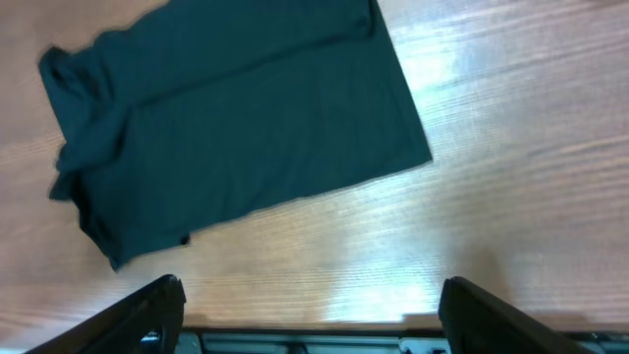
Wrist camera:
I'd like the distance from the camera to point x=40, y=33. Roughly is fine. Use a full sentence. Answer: Relative to the camera, point x=40, y=33 sits at a depth of 57 centimeters.
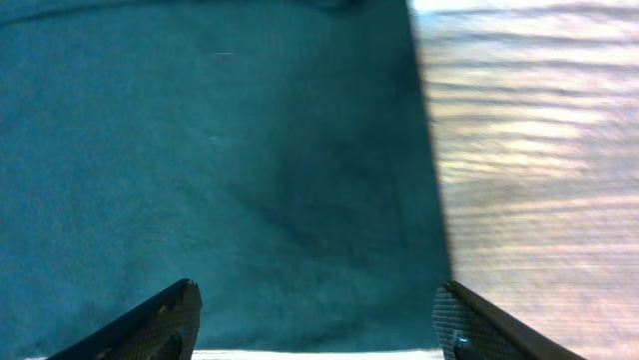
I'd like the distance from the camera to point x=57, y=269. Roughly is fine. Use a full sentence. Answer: Relative to the camera, point x=57, y=269 sits at a depth of 20 centimeters.
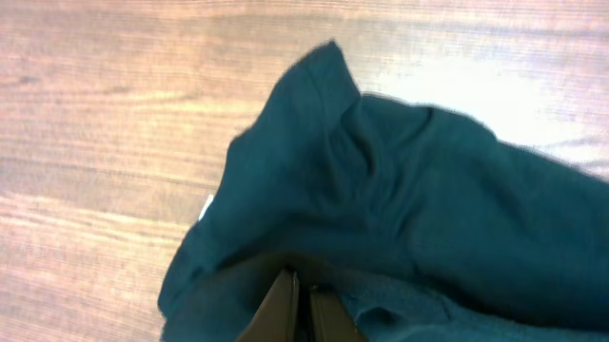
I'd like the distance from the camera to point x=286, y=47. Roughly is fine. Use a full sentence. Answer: Relative to the camera, point x=286, y=47 sits at a depth of 29 centimeters.
